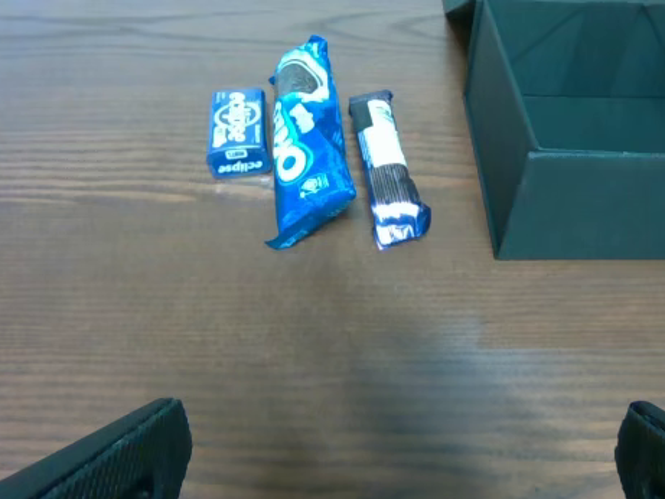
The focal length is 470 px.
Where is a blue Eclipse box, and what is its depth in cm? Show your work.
Position in the image: (238, 146)
Edge pixels: (210, 136), (264, 131)
Size in the image = √((264 − 210)² + (136 − 131)²) = 54 px
Physical size ≈ 3.6 cm
Distance from the camera = focal length × physical size / size in the image = 470 × 3.6 / 54 = 31.3 cm
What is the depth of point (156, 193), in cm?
30.7
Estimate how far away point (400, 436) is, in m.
0.213
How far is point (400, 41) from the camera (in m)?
0.453
